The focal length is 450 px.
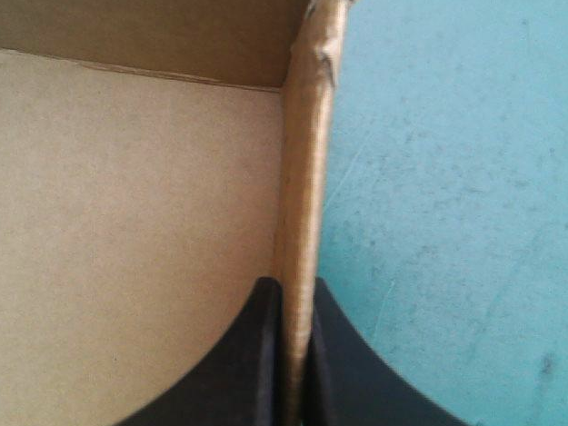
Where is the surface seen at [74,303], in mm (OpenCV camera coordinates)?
(-76, 33, 166)

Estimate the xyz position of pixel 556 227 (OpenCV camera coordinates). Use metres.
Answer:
(0.110, 0.006, 0.182)

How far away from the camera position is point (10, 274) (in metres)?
0.167

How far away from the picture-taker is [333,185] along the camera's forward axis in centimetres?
18.3

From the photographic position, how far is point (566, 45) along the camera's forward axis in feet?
0.585

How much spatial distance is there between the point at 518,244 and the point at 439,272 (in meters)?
0.033

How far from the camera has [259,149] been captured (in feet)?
0.533

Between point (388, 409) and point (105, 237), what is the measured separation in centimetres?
12.7

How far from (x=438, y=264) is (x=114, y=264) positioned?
0.413 ft

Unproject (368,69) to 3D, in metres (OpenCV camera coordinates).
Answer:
(0.034, -0.058, 0.180)

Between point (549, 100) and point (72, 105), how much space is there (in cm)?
18.3

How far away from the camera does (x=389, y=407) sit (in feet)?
0.220

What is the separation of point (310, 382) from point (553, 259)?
0.466 feet

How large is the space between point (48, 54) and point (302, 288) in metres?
0.129

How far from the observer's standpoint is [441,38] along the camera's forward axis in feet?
0.588

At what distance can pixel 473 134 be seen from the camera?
181mm

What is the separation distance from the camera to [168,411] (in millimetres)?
65

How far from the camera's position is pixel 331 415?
64mm
